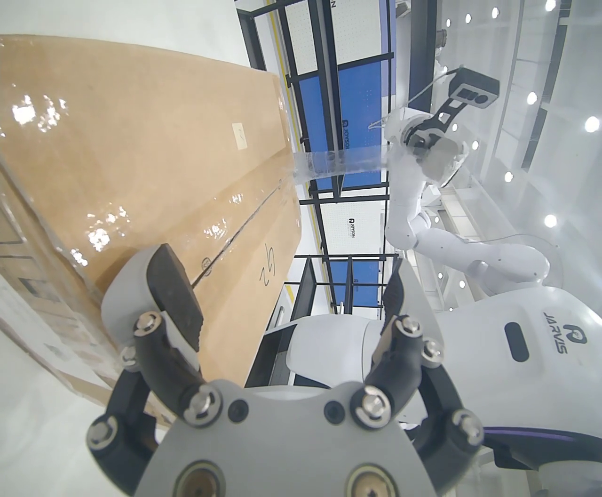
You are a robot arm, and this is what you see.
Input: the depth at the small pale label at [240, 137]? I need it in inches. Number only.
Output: 7.5
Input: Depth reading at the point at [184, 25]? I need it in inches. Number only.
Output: 12.7
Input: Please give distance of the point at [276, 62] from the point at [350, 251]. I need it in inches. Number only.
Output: 110.6
